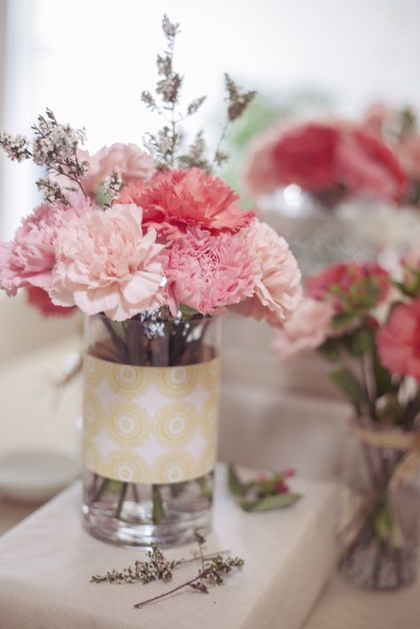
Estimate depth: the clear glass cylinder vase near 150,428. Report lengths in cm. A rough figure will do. 77 cm
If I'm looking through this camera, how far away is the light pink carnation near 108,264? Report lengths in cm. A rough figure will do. 67 cm
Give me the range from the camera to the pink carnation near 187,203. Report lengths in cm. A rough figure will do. 70 cm
